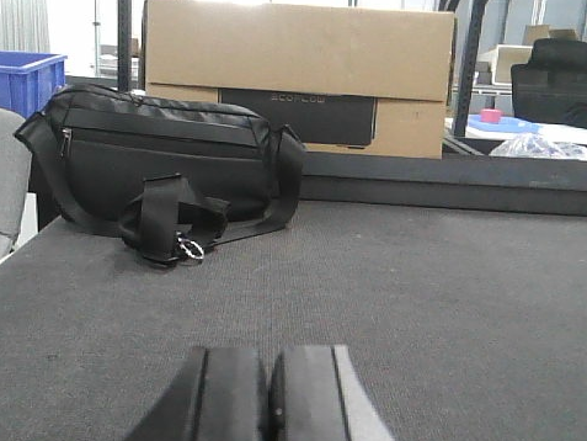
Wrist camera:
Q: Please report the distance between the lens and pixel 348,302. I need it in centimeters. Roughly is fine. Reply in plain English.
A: Pixel 348,302 is at a depth of 57 centimeters.
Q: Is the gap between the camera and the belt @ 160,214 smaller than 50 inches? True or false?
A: true
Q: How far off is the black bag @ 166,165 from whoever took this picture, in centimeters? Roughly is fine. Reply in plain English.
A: Relative to the camera, the black bag @ 166,165 sits at a depth of 74 centimeters.
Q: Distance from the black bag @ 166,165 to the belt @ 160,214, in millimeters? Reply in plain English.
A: The belt @ 160,214 and the black bag @ 166,165 sit about 136 millimeters from each other.
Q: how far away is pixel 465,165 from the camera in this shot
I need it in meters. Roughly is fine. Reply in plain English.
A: Pixel 465,165 appears at a camera distance of 0.91 meters.
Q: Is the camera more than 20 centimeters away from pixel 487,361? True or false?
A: true
